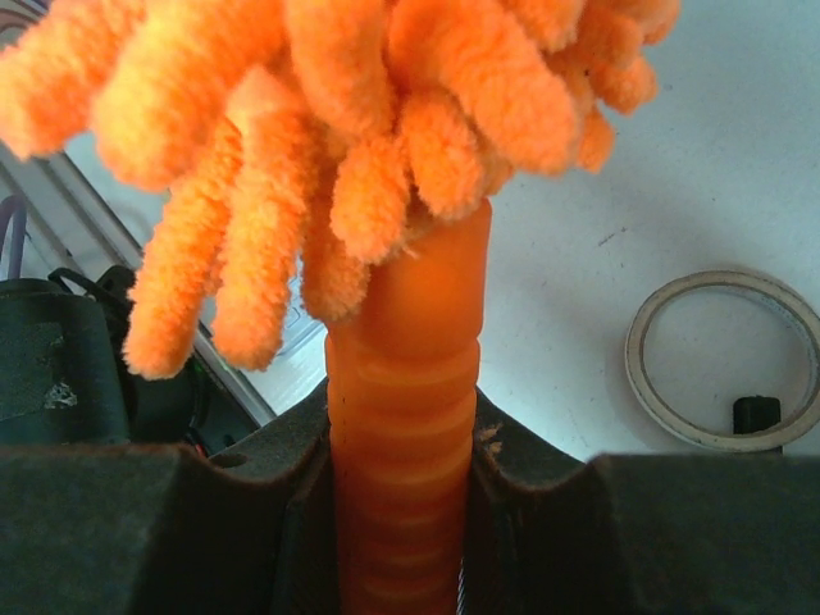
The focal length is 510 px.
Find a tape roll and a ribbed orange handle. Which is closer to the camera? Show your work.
Tape roll: at (766, 291), depth ≈ 25.8 cm
Ribbed orange handle: at (402, 361), depth ≈ 7.5 cm
Comparison: 7.5 < 25.8
Closer: ribbed orange handle
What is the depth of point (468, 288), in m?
0.074
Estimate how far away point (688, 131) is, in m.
0.286
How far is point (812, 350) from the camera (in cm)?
25.1
